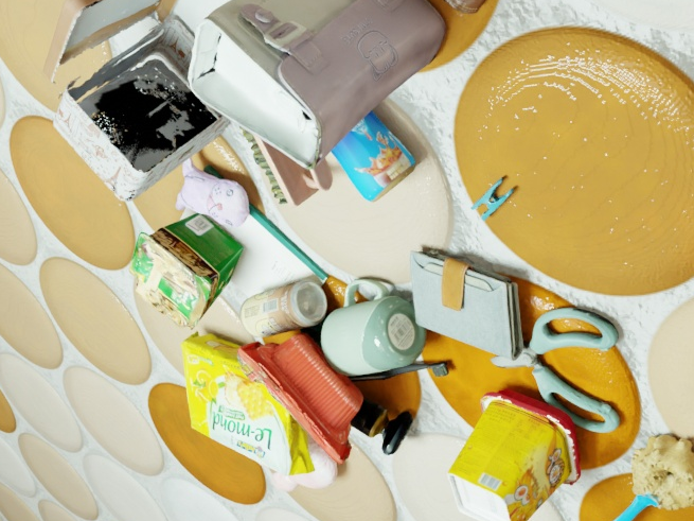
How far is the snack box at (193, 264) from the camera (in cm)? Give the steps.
Opposite edges: (213, 220), (150, 304)
Physical size ≈ 13.6 cm
Size in pixels = √((213 - 150)² + (304 - 220)²) = 105 px
Focal length ≈ 970 px
Distance from the camera = focal length × physical size / size in pixels = 970 × 13.6 / 105 = 125.6 cm
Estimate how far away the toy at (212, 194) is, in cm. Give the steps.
Opposite edges: (180, 190), (249, 215)
Physical size ≈ 9.1 cm
Size in pixels = √((249 - 180)² + (215 - 190)²) = 73 px
Distance from the camera = focal length × physical size / size in pixels = 970 × 9.1 / 73 = 120.9 cm
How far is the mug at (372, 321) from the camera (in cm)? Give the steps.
Opposite edges: (320, 331), (425, 331)
Physical size ≈ 12.4 cm
Size in pixels = 425 - 320 = 105 px
Distance from the camera = focal length × physical size / size in pixels = 970 × 12.4 / 105 = 114.6 cm
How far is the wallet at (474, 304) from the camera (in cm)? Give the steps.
Opposite edges: (412, 251), (516, 358)
Physical size ≈ 15.8 cm
Size in pixels = √((516 - 412)² + (358 - 251)²) = 149 px
Distance from the camera = focal length × physical size / size in pixels = 970 × 15.8 / 149 = 102.9 cm
